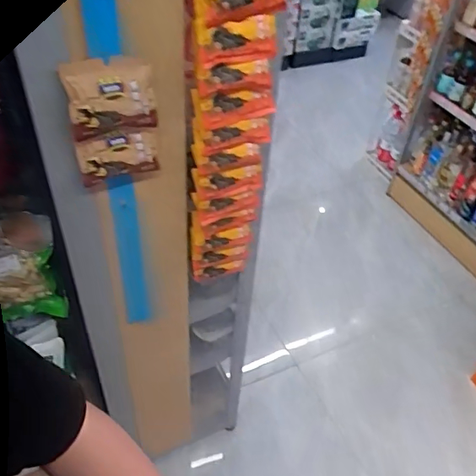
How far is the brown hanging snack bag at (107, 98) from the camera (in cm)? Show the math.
Endpoints: (68, 102), (153, 87)
Physical span ~ 11.4 cm
Apparent span = sqrt((153 - 68)**2 + (102 - 87)**2) = 86 px
Focal length ~ 510 px
Distance from the camera = focal length * physical span / apparent span = 510 * 11.4 / 86 = 67.6 cm
